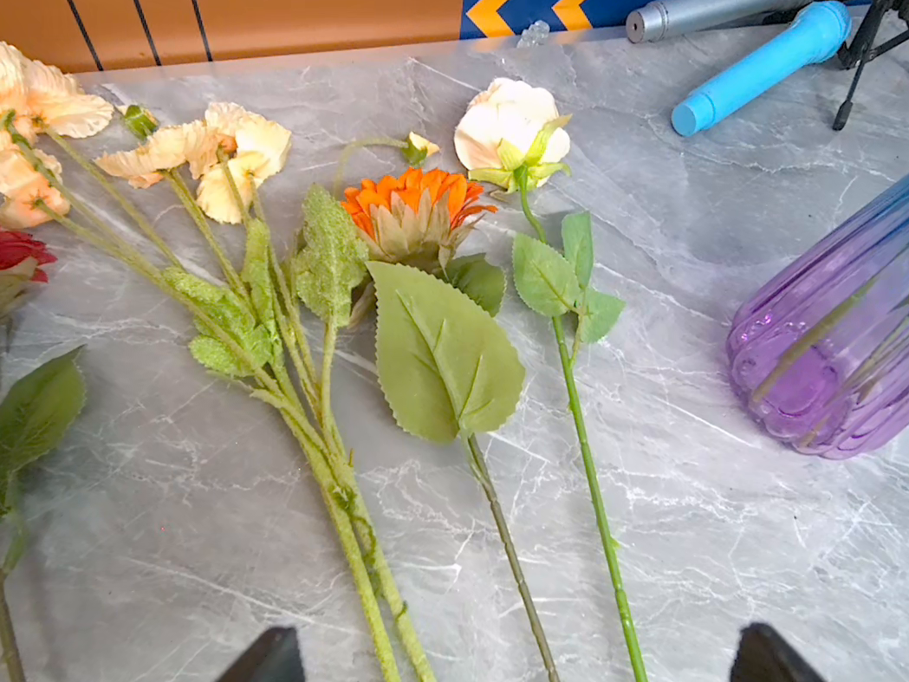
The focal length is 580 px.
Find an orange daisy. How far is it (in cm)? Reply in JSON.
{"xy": [416, 214], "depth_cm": 29.9}
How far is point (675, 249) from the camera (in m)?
0.413
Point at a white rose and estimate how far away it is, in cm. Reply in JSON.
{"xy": [509, 113], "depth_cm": 37.7}
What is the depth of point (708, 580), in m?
0.300
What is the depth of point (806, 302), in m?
0.304
